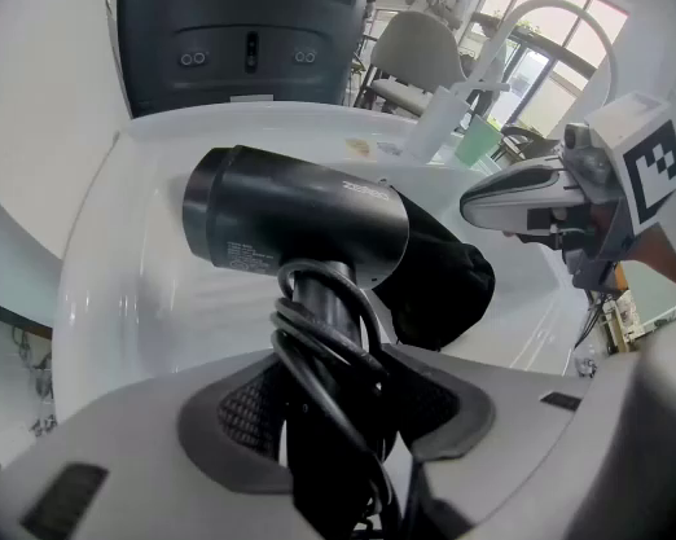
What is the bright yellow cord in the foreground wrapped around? The cord is black, not yellow; it is wrapped around the black handle.
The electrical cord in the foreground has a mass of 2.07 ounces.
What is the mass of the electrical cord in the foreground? 2.07 ounces
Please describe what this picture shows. A wide-angle view from a gripper shows a black appliance with a coiled cord above a glossy white surface, with another gripper device at the right and a chair and windows in the background.
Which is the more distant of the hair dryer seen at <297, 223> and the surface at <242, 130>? the surface at <242, 130>
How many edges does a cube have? Twelve edges
